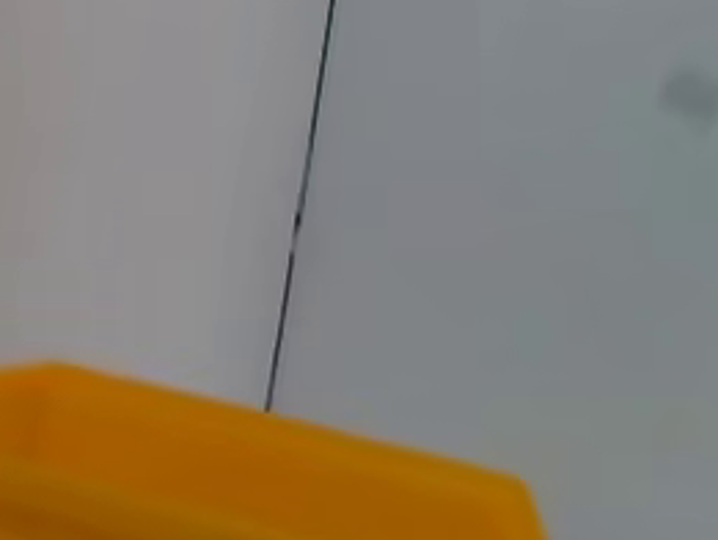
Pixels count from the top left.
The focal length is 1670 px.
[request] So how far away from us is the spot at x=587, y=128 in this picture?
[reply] The depth of the spot at x=587, y=128 is 85.4 cm.
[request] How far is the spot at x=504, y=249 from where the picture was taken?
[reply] In camera coordinates, the spot at x=504, y=249 has a depth of 87.2 cm.
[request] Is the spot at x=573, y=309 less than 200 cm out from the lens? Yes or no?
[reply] Yes.
